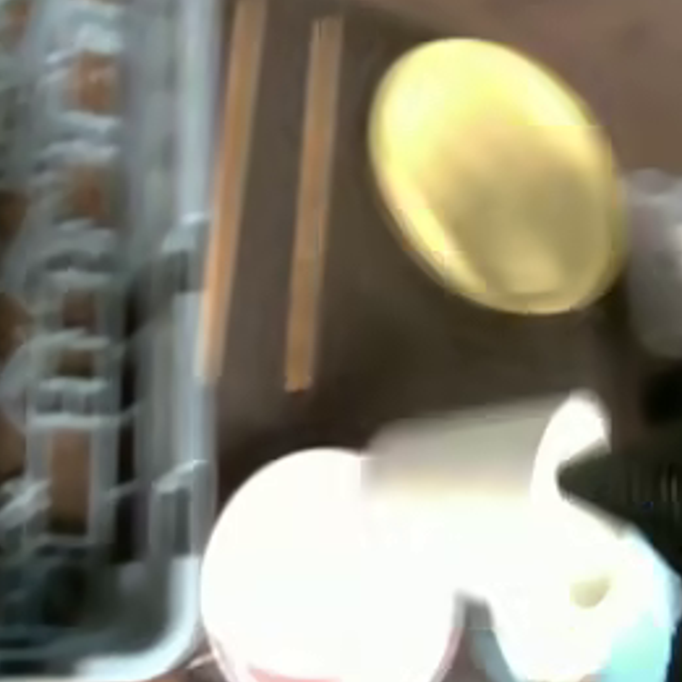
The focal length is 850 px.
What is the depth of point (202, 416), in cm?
30.2
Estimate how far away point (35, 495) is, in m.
0.351
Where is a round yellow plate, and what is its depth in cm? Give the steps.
Location: (489, 145)
Opposite edges: (462, 40), (530, 312)
Size in the image = sqrt((530 - 462)^2 + (312 - 40)^2) = 280 px
Physical size ≈ 17.9 cm
Distance = focal length * physical size / size in the image = 850 * 17.9 / 280 = 54.3 cm
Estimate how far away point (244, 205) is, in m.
0.452
